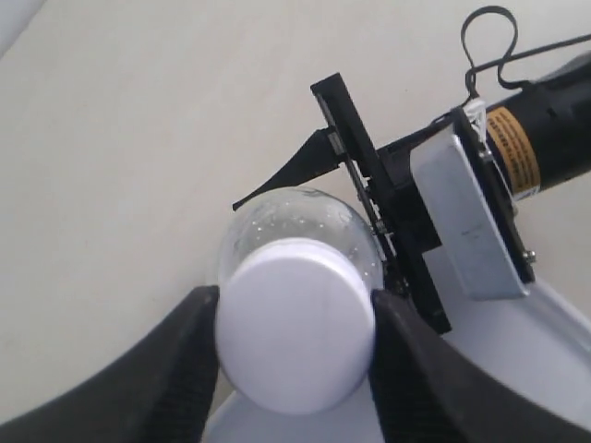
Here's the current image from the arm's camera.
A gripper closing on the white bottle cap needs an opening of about 0.04 meters.
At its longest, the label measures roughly 0.05 meters.
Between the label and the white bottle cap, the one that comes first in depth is the white bottle cap.
